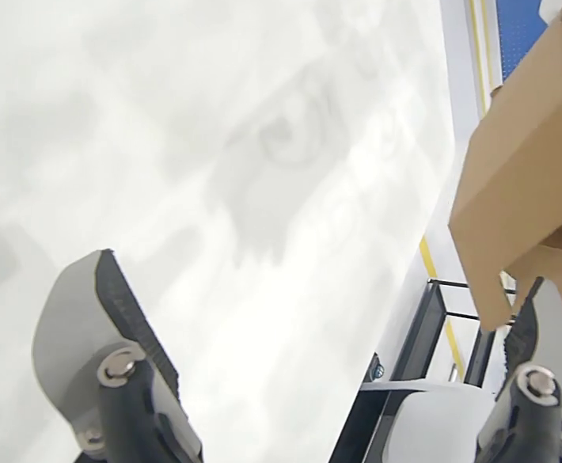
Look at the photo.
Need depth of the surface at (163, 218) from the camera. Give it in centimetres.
about 22.5cm
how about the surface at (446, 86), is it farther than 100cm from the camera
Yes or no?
no
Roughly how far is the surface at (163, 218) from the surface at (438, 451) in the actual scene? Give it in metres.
about 0.520m
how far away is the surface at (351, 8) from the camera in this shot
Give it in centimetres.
about 36.0cm
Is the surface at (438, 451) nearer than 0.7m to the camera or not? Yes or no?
yes
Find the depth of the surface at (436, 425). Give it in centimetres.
about 53.2cm
